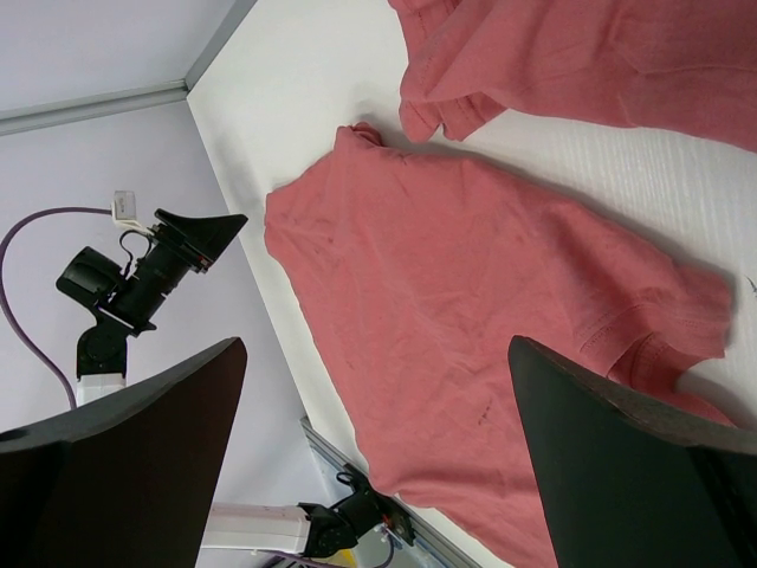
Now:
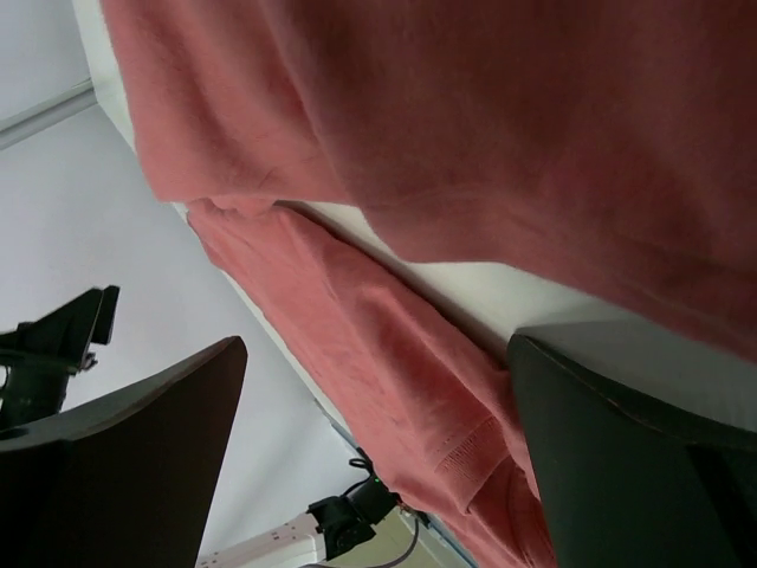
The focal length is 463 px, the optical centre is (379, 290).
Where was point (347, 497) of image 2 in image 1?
[332, 509]
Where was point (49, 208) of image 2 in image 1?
[109, 180]
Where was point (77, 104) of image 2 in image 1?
[161, 98]
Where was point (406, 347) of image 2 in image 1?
[575, 251]
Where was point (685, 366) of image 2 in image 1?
out of view
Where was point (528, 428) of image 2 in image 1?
on the gripper
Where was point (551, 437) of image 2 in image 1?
on the gripper
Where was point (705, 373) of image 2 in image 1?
out of view
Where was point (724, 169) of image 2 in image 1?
out of view
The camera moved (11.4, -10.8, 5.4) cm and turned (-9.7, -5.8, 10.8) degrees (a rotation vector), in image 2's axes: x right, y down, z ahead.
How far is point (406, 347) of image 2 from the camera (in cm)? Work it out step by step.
Same point in image 1: (575, 251)
Lens distortion: small
Without the rotation = (575, 251) rotated by (9.7, 5.8, -10.8) degrees = (622, 122)
Parallax in y = 122 - 347 = -225 px
Pixels from centre = 122 - 290 = -168 px
Depth = (focal length · move down - pixels from centre · move ahead) / parallax = (463 · (-10.8) - (-168) · 5.4) / (-225) = (-5000.4 - (-907.2)) / (-225) = -4093.2 / (-225) = 18.2 cm
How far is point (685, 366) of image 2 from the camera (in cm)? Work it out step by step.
Same point in image 1: out of view, so can't triangulate
Estimated depth ≈ 10.1 cm
